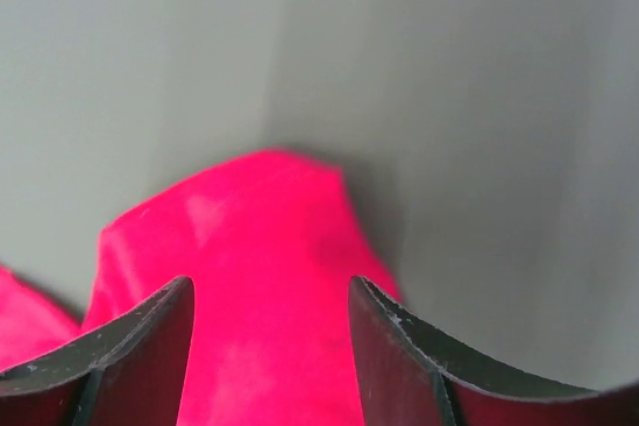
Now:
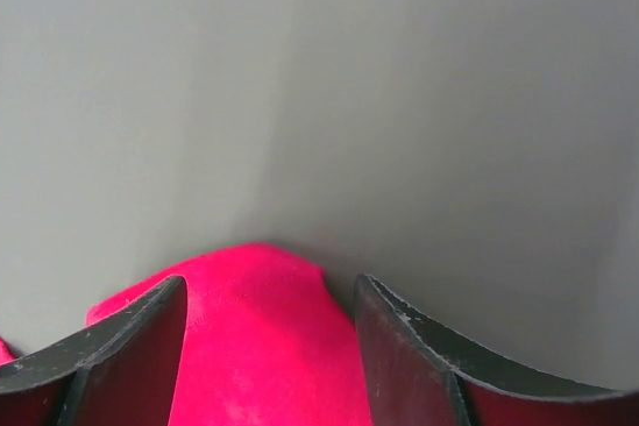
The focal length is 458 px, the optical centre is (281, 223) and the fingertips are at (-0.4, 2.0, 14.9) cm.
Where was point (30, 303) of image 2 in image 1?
[37, 229]
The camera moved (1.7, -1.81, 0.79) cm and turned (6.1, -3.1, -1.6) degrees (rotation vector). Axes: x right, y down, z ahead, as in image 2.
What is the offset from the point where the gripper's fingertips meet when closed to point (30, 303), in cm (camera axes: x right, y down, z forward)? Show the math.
In image 1: (37, 229)
Lens distortion: small
Without the rotation = (37, 229) rotated by (-6.1, 3.1, 1.6) degrees = (66, 271)
Shift in x = 66 - 30 = 36 px
Pixels from centre = 66 - 281 = -215 px
Depth = (focal length * move right - pixels from centre * move ahead) / shift = (458 * 1.7 - (-215) * 0.79) / 36 = (778.6 - (-169.85)) / 36 = 948.45 / 36 = 26.3 cm
Right of the camera = (x - centre x) * depth / focal length = (30 - 281) * 26.3 / 458 = -14.4 cm
Down from the camera = (y - centre y) * depth / focal length = (303 - 223) * 26.3 / 458 = 4.6 cm
Offset = (right, down, depth) - fingertips = (-14.4, 4.6, 26.3) - (-0.4, 2.0, 14.9) = (-14.0, 2.6, 11.4) cm
Between the fingers? no
